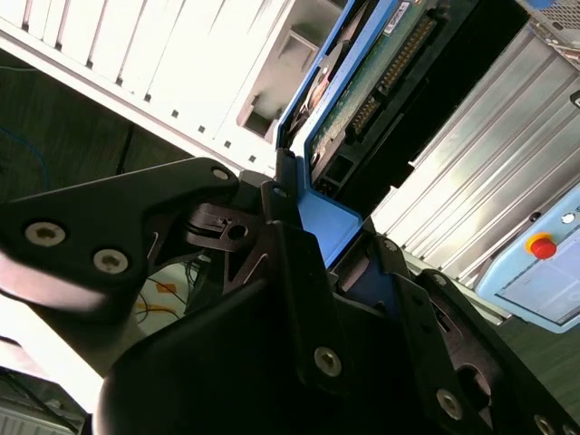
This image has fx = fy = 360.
Estimate depth: the point at (506, 256). Use centimeters. Just the number. Answer: 52.4
Check which of the point at (361, 155) and the point at (153, 307) is farther from the camera. Answer: point at (153, 307)
Say the depth of the point at (314, 371). Use centimeters. Just the number. Answer: 6.4
So how far away from us is the point at (99, 92) in this picture (centimeters)? Just the number. Answer: 47.1
Would the point at (210, 227) be more than 17cm from the camera in this shot? Answer: no
What's the camera's distance to the point at (311, 175) (centimeters)? Just the number. Answer: 14.5
